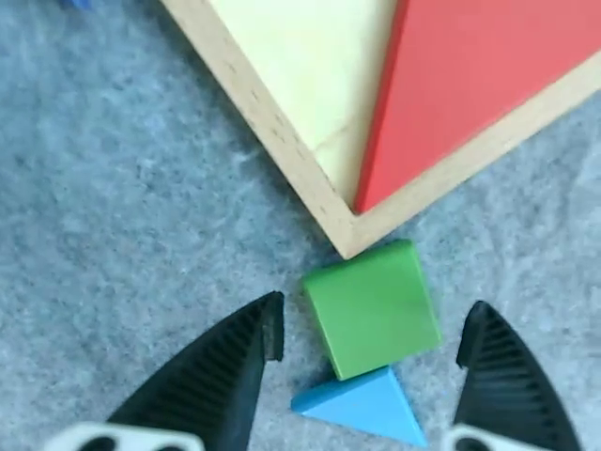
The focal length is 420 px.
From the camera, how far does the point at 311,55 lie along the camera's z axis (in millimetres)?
113

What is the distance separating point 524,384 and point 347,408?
0.205 feet

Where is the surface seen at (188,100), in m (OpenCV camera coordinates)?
(-0.033, -0.034, 0.115)

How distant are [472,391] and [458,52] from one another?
8.0 cm

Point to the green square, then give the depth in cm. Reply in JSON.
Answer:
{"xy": [371, 303], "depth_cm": 12.6}

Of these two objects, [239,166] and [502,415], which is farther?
[239,166]

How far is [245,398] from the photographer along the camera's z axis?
94mm

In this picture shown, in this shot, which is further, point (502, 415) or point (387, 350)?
point (387, 350)

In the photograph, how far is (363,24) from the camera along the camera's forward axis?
112mm

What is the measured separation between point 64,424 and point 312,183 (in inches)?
4.39

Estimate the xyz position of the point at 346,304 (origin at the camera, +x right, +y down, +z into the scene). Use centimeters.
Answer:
(1.0, 2.3, 12.5)

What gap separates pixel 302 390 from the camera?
0.460 feet

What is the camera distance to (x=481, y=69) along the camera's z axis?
0.359ft

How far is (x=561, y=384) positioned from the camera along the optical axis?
14.8 centimetres

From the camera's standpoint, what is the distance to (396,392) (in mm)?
134

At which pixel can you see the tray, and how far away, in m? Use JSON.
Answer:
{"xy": [283, 132], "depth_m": 0.110}

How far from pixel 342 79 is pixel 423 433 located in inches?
4.75

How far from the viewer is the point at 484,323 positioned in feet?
0.35

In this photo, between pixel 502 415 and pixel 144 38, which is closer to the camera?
pixel 502 415
